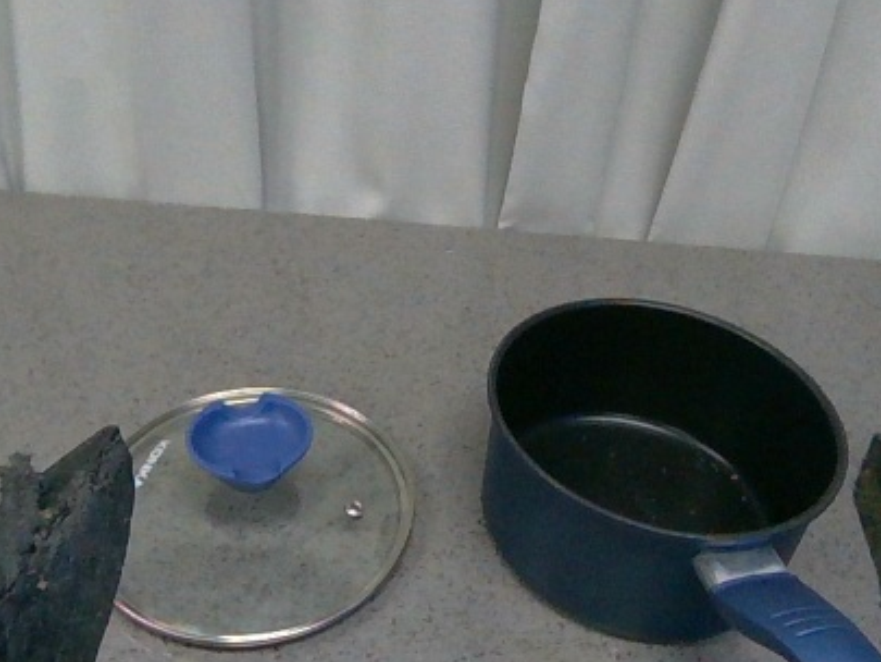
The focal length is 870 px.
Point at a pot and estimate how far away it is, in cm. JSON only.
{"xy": [666, 460], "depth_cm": 50.0}
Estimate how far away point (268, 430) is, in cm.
43.9
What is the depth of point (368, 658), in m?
0.390
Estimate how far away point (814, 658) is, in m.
0.295
